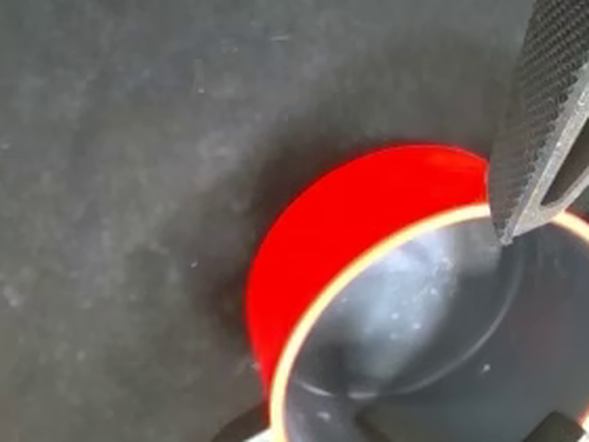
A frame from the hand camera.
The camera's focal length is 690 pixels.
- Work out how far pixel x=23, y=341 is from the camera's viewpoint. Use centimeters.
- Looks like 28.3 centimetres.
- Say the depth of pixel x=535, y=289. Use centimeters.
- The camera is 31.2 centimetres from pixel x=535, y=289.
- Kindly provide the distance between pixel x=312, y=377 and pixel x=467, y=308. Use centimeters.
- It comes to 8.0 centimetres.
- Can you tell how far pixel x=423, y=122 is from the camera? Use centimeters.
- Roughly 28.0 centimetres.
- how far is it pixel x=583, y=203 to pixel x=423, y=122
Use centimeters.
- Around 9.9 centimetres, point to point.
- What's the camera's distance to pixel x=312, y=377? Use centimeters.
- Pixel x=312, y=377 sits about 31.7 centimetres away.
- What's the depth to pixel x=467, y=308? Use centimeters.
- Close to 32.6 centimetres.
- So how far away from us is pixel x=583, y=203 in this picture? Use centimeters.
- 32.2 centimetres.
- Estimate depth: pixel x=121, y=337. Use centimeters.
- About 29.3 centimetres.
